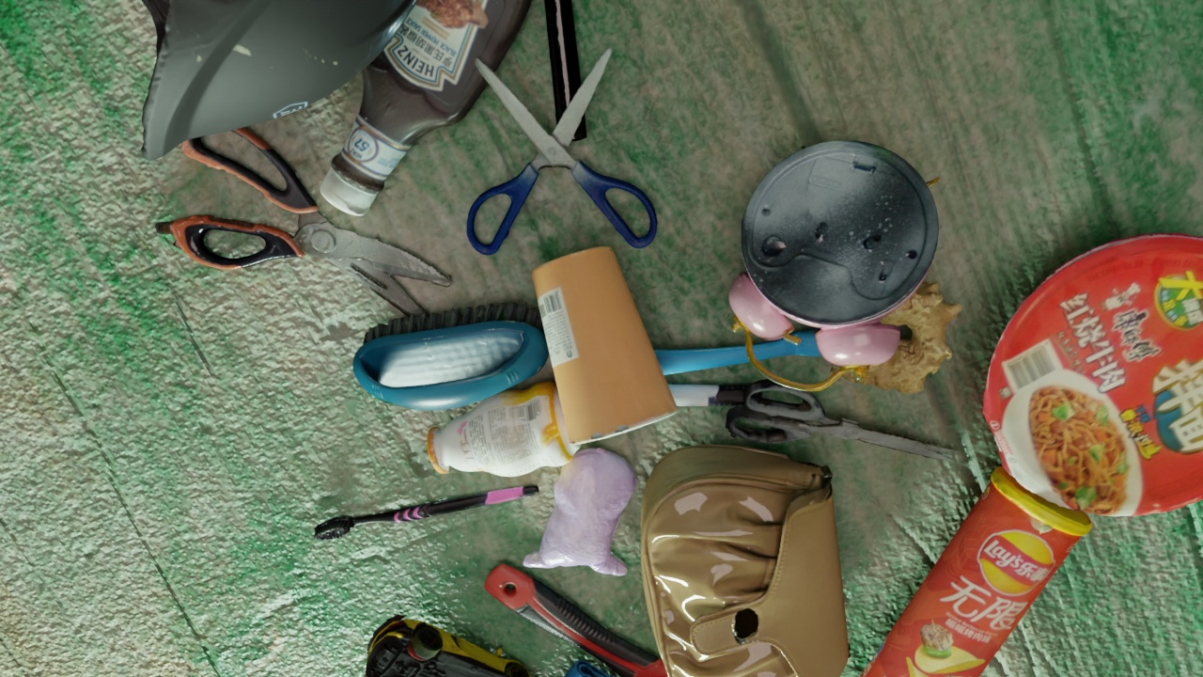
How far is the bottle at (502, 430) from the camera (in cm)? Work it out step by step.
Opposite edges: (428, 456), (564, 422)
Real size parallel to the image plane ≈ 10.3 cm
Apparent size = sqrt((564 - 428)^2 + (456 - 422)^2) = 140 px
Focal length ≈ 860 px
Depth = focal length * real size / apparent size = 860 * 10.3 / 140 = 63.3 cm
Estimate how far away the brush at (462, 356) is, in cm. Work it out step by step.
Opposite edges: (354, 376), (546, 343)
Real size parallel to the image plane ≈ 13.7 cm
Apparent size = sqrt((546 - 354)^2 + (376 - 343)^2) = 195 px
Depth = focal length * real size / apparent size = 860 * 13.7 / 195 = 60.4 cm
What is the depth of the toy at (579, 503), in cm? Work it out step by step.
Opposite edges: (598, 447), (598, 572)
Real size parallel to the image plane ≈ 9.6 cm
Apparent size = 572 - 447 = 125 px
Depth = focal length * real size / apparent size = 860 * 9.6 / 125 = 66.0 cm
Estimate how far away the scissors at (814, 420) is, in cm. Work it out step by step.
Opposite edges: (725, 426), (952, 450)
Real size parallel to the image plane ≈ 16.3 cm
Apparent size = sqrt((952 - 725)^2 + (450 - 426)^2) = 228 px
Depth = focal length * real size / apparent size = 860 * 16.3 / 228 = 61.5 cm
